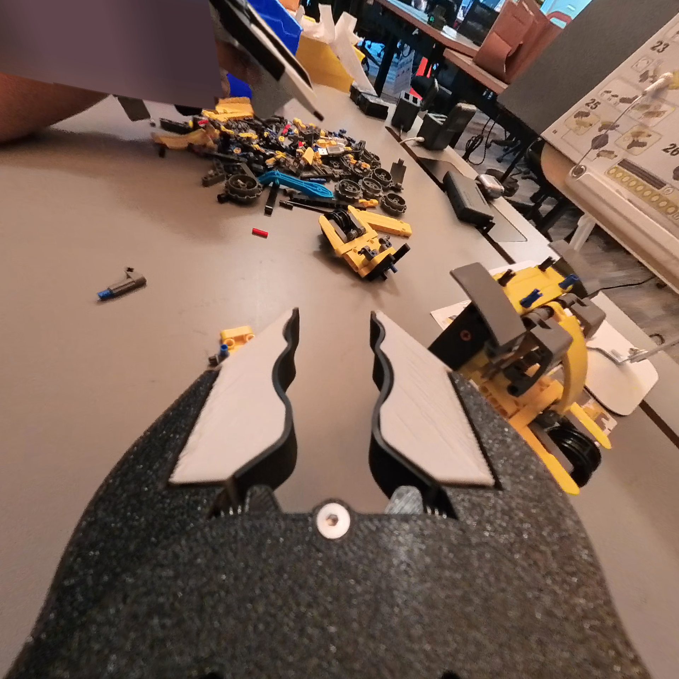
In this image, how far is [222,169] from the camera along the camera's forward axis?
0.33 m

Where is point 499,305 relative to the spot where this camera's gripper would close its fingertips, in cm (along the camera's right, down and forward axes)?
(7.4, -0.2, -2.1)

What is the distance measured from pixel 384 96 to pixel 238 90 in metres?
3.49

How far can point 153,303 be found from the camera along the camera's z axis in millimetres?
217

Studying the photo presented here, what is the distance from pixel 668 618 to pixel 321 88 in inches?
35.30

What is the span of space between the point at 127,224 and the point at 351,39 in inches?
29.43

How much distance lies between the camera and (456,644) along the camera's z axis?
0.04 metres

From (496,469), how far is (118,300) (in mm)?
253

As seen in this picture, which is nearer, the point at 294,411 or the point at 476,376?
the point at 476,376

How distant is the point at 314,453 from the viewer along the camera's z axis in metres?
0.19

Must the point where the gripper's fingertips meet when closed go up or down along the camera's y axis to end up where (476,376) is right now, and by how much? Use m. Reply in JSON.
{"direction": "down", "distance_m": 0.038}

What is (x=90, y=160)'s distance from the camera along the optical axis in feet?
0.92

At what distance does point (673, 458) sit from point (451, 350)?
1.049ft

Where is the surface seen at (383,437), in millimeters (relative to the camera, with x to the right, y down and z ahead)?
(11, 25, 72)

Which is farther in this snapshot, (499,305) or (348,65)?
(348,65)

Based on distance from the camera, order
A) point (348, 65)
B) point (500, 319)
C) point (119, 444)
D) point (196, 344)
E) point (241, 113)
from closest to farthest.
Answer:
point (500, 319) → point (119, 444) → point (196, 344) → point (241, 113) → point (348, 65)

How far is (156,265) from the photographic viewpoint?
0.781 feet

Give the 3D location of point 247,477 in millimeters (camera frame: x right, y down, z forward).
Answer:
(-21, 31, 64)

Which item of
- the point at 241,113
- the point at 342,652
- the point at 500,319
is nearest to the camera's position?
the point at 342,652

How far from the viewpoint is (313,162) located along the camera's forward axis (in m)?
0.41

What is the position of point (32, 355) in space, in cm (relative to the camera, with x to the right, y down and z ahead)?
(-18.6, 1.0, 17.3)

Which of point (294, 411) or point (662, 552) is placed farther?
point (662, 552)

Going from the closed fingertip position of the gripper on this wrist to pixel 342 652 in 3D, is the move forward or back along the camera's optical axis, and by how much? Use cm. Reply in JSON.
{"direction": "back", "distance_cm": 11.4}

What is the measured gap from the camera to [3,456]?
0.474ft

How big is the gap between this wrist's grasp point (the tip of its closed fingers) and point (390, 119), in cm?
71.3

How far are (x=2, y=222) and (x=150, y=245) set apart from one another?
9.7cm

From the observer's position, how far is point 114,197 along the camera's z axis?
0.870 ft
